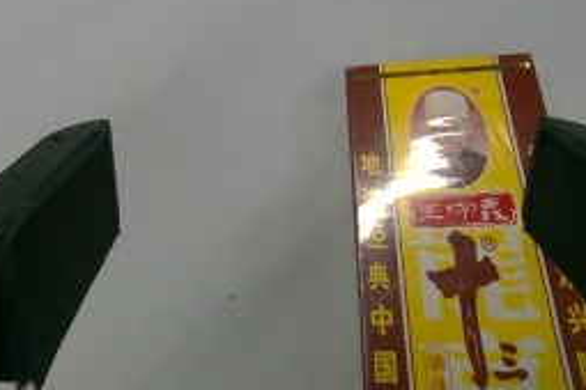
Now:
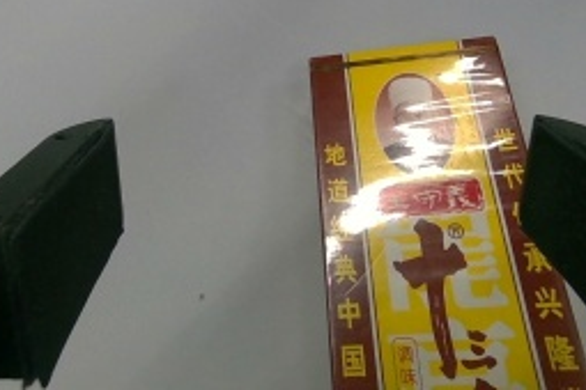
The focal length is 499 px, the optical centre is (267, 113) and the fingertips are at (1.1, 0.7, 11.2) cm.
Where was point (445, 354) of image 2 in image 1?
[477, 365]
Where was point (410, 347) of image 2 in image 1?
[442, 356]
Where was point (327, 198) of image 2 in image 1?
[361, 206]
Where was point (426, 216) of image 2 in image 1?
[459, 228]
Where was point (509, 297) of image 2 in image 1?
[541, 311]
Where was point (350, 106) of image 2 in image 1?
[385, 116]
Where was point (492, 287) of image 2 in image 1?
[525, 301]
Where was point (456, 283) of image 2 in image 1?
[488, 295]
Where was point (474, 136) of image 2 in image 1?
[508, 151]
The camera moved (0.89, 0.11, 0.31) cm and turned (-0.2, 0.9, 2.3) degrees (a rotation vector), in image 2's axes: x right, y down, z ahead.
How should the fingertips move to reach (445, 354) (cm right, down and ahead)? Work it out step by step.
Match in image 1: (477, 365)
Lens distortion: small
Without the rotation = (477, 365) rotated by (0.2, -0.9, -2.3) degrees = (477, 353)
Disparity in x = 477 - 445 = 32 px
Pixels from centre = 477 - 267 = 210 px
Depth = (focal length × move right - pixels from centre × move ahead) / disparity = (499 × 0.89 - 210 × 0.31) / 32 = (444.11 - 65.1) / 32 = 379.01 / 32 = 11.8 cm
Right of the camera = (x - centre x) × depth / focal length = (445 - 267) × 11.8 / 499 = 4.2 cm
Down from the camera = (y - centre y) × depth / focal length = (354 - 113) × 11.8 / 499 = 5.7 cm
Offset = (right, down, depth) - fingertips = (4.2, 5.7, 11.8) - (1.1, 0.7, 11.2) = (3.1, 5.0, 0.6) cm
Between the fingers? no
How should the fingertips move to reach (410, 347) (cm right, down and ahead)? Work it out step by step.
Match in image 1: (442, 356)
Lens distortion: small
Without the rotation = (442, 356) rotated by (0.2, -0.9, -2.3) degrees = (442, 346)
Disparity in x = 442 - 410 = 32 px
Pixels from centre = 442 - 267 = 175 px
Depth = (focal length × move right - pixels from centre × move ahead) / disparity = (499 × 0.89 - 175 × 0.31) / 32 = (444.11 - 54.25) / 32 = 389.86 / 32 = 12.2 cm
Right of the camera = (x - centre x) × depth / focal length = (410 - 267) × 12.2 / 499 = 3.5 cm
Down from the camera = (y - centre y) × depth / focal length = (347 - 113) × 12.2 / 499 = 5.7 cm
Offset = (right, down, depth) - fingertips = (3.5, 5.7, 12.2) - (1.1, 0.7, 11.2) = (2.4, 5.0, 1.0) cm
Between the fingers? no
